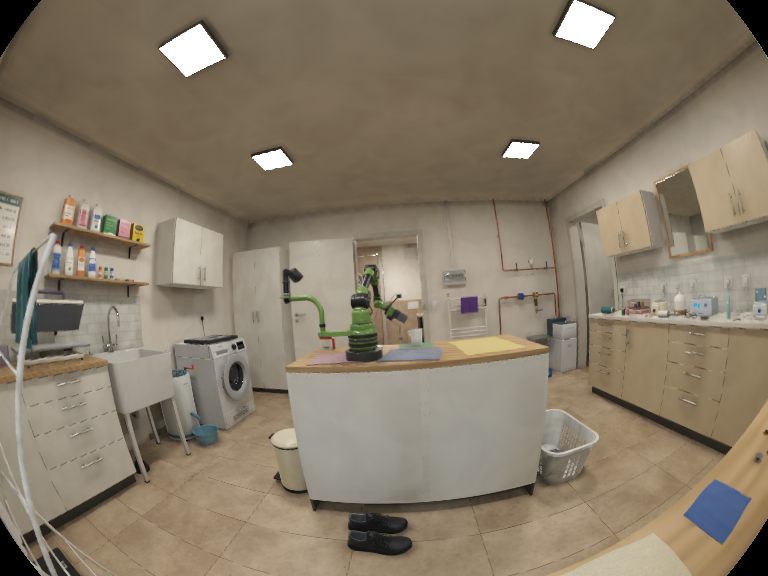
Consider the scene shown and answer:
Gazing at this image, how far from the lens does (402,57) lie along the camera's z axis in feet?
3.720

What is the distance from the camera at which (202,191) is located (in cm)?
243.2

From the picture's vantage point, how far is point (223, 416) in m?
2.023

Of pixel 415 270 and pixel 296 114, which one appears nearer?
pixel 296 114

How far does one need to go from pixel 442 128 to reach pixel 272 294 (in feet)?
8.930

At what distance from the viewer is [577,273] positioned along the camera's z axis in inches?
118.09

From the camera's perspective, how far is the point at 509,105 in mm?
1516

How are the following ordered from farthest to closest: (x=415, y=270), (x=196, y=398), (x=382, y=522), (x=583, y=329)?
(x=415, y=270), (x=583, y=329), (x=196, y=398), (x=382, y=522)

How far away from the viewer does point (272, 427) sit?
220.4cm

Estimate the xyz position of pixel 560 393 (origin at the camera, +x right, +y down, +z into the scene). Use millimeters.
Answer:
(1912, 1143, 2336)

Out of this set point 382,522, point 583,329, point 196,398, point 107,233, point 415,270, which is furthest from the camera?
point 415,270

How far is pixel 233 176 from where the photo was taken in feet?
7.497

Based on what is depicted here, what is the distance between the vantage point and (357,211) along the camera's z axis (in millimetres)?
3692

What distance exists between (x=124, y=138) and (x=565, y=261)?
201.24 inches

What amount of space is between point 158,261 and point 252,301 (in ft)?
4.829

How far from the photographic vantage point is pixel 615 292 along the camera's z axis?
220.1 centimetres

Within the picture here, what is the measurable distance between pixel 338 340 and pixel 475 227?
243.2 cm

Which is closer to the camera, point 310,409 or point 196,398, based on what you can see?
point 310,409

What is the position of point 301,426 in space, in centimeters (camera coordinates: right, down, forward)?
(-39.2, 65.7, 112.5)

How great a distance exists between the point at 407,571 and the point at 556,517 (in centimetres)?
76.5

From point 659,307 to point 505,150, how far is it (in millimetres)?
1959

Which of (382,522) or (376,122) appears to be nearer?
(382,522)

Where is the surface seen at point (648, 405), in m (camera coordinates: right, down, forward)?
(2.076, 0.922, 1.237)
